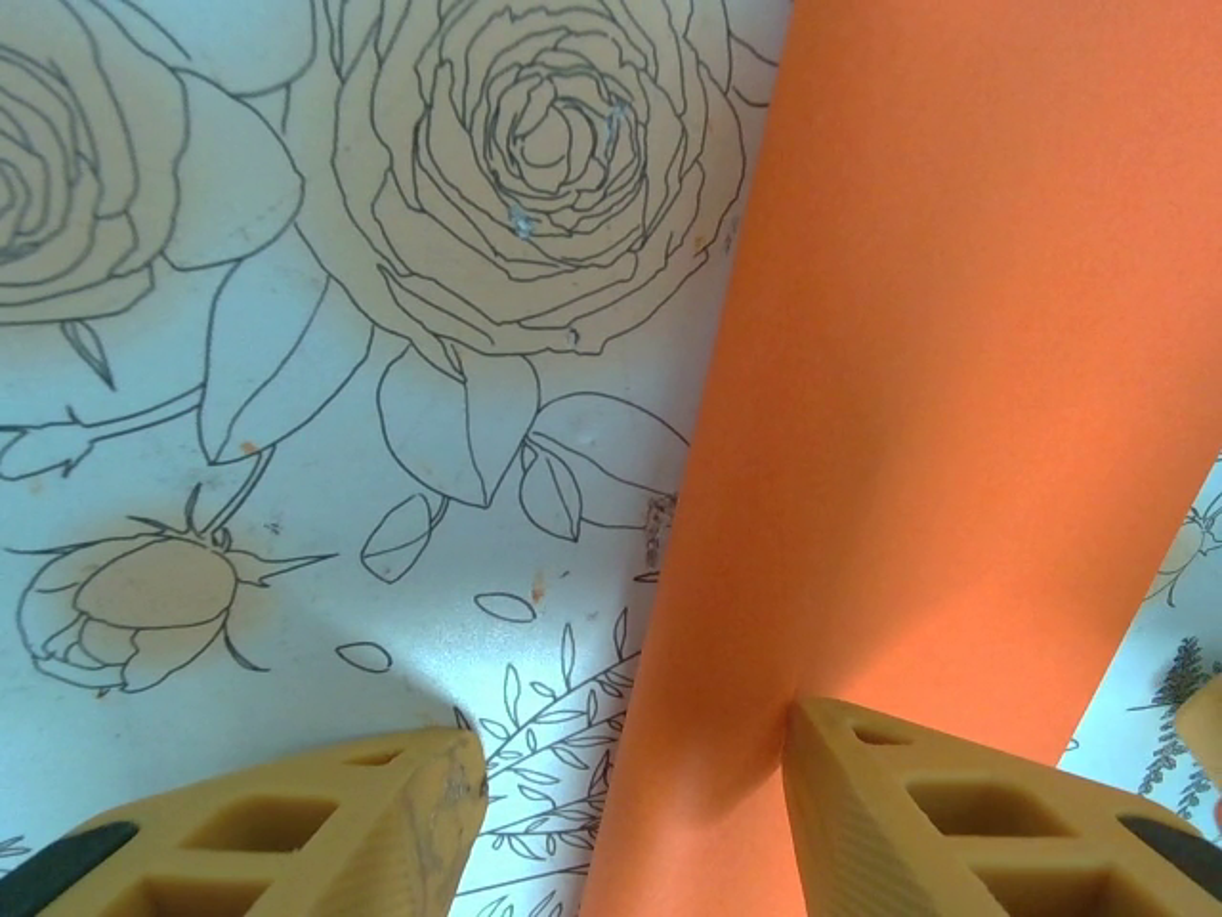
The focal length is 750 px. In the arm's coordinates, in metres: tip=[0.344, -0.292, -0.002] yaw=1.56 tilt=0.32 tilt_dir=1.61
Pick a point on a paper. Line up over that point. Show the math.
Paper: at (363, 272)
Going straight down, the gripper lands at: (618, 738)
Error right in the image ≈ -0.022 m
Error up in the image ≈ 0.059 m
Image right, in the arm's axes = (cos(yaw), sin(yaw)) = (cos(1.56), sin(1.56)) = (0.011, 1.000)
Image up, in the arm's axes = (-sin(yaw), cos(yaw)) = (-1.000, 0.011)
Move = error right × image right + error up × image up = -0.022 × (0.011, 1.000) + 0.059 × (-1.000, 0.011) = (-0.059, -0.021) m
Goal = tip + move = (0.344, -0.292) + (-0.059, -0.021) = (0.285, -0.313) m
Distance to move = √((-0.059)² + (-0.021)²) = 0.063 m
Already lined up (within 0.02 m)? 0.063 ≥ 0.02, so no
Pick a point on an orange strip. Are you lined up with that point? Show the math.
Orange strip: at (961, 425)
Going straight down, the gripper lands at: (618, 738)
Error right in the image ≈ 0.044 m
Error up in the image ≈ 0.035 m
Image right, in the arm's axes = (cos(yaw), sin(yaw)) = (cos(1.56), sin(1.56)) = (0.011, 1.000)
Image up, in the arm's axes = (-sin(yaw), cos(yaw)) = (-1.000, 0.011)
Move = error right × image right + error up × image up = 0.044 × (0.011, 1.000) + 0.035 × (-1.000, 0.011) = (-0.035, 0.044) m
Goal = tip + move = (0.344, -0.292) + (-0.035, 0.044) = (0.309, -0.248) m
Distance to move = √((-0.035)² + 0.044²) = 0.056 m
Lined up (within 0.02 m)? 0.056 ≥ 0.02, so no
